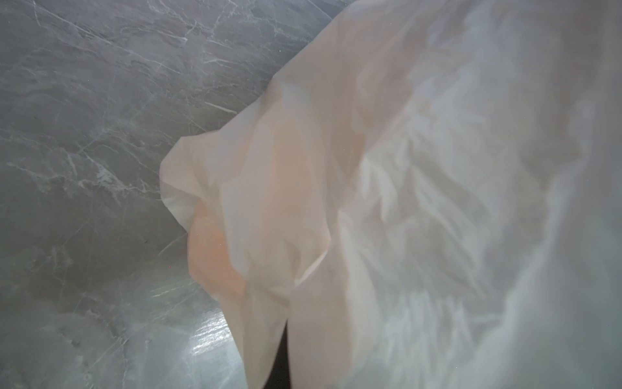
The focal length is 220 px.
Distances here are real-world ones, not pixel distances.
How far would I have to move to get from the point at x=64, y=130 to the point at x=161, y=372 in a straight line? 222 millimetres
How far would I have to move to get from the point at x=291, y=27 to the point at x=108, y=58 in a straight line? 192 millimetres
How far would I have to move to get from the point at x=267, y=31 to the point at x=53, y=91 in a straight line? 213 millimetres
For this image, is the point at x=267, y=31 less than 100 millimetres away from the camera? no
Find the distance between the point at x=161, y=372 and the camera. 197 millimetres
